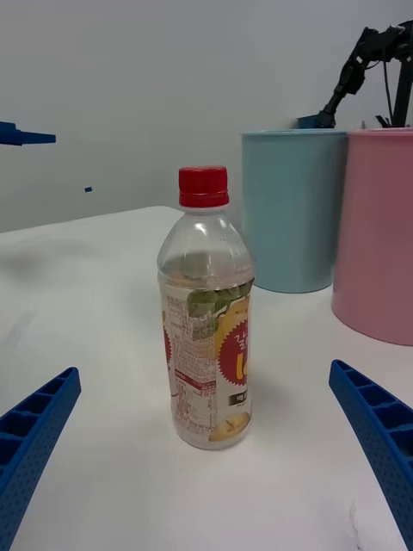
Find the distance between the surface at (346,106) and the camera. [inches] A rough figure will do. 85 inches
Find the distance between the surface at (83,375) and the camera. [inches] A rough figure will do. 14 inches
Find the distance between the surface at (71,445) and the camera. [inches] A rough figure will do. 11 inches
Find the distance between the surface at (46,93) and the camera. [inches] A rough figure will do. 49 inches
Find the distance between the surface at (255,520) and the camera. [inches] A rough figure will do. 8 inches
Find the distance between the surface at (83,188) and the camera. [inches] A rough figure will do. 56 inches
